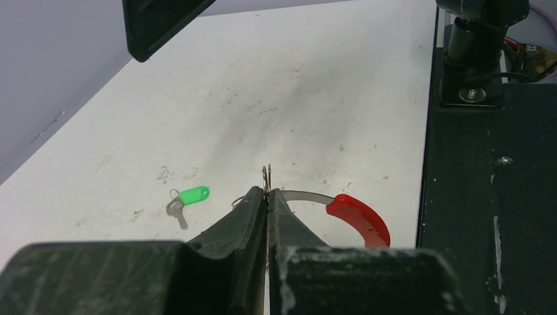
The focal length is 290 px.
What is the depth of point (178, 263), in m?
0.036
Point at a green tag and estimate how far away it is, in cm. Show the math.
Location: (194, 195)
Edge pixels: (181, 199), (209, 191)
Size in pixels = sqrt((209 - 181)**2 + (199 - 191)**2) = 29 px
True size ~ 4.1 cm
Depth = focal length * true size / size in pixels = 290 * 4.1 / 29 = 41.0 cm
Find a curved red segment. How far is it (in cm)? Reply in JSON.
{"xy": [347, 208], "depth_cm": 16.2}
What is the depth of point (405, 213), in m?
0.301
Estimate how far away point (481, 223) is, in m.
0.274
